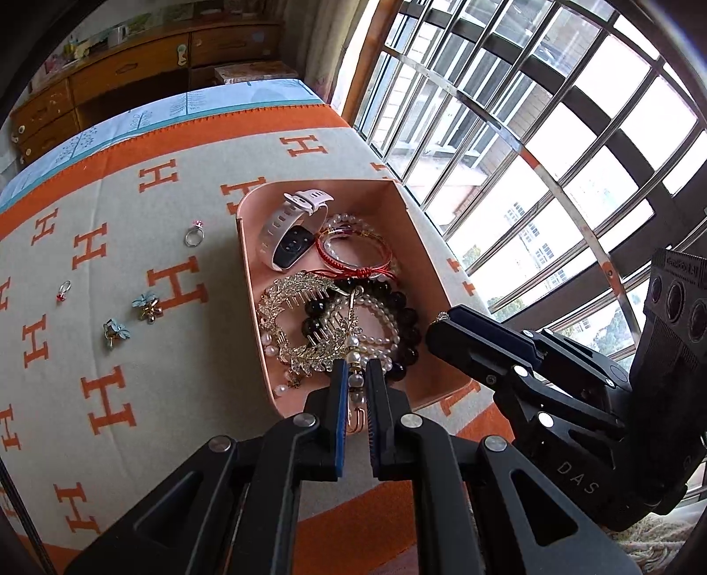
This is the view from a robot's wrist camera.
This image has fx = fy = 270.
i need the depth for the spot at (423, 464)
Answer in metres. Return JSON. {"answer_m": 0.062}
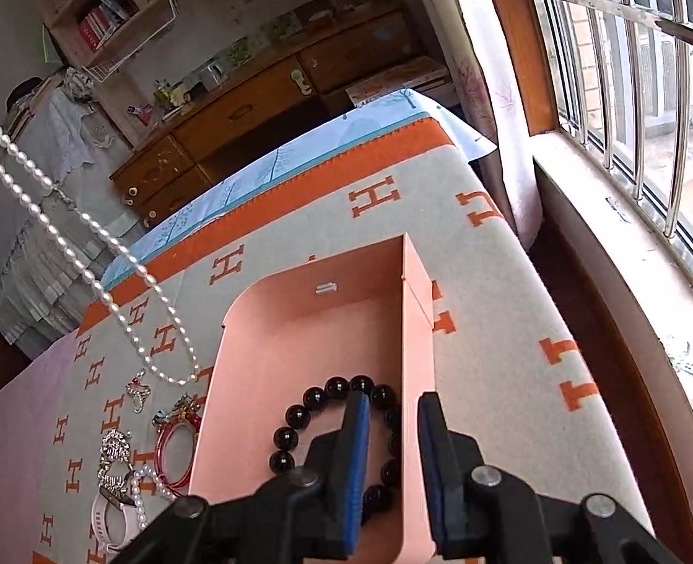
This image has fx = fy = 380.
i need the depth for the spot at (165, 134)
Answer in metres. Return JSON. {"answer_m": 1.136}
